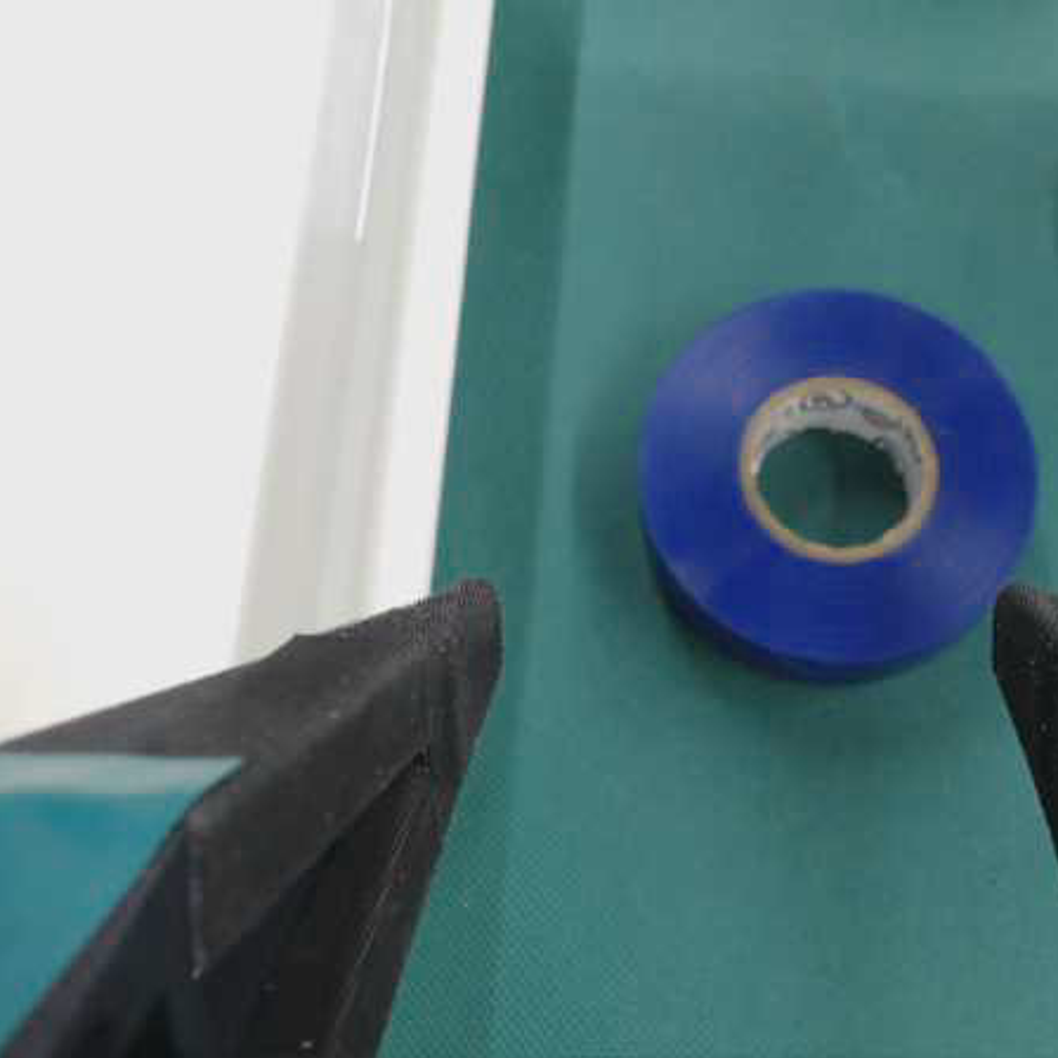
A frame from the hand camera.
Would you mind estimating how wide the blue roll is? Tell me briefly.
Around 7.3 centimeters, I'd say.
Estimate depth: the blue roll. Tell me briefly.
Its depth is about 28.4 centimeters.
